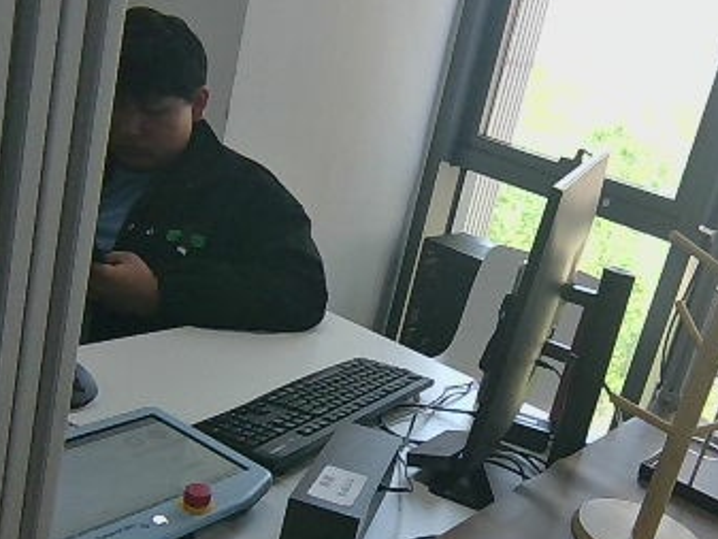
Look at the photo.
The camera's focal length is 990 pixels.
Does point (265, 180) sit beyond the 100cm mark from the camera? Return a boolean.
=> True
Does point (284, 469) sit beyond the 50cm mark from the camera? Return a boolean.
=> True
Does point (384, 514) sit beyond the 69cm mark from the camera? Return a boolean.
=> True
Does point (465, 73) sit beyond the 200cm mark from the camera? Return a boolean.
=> True
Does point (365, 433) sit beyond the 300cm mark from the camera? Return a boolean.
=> False
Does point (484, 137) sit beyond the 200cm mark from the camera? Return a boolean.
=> True
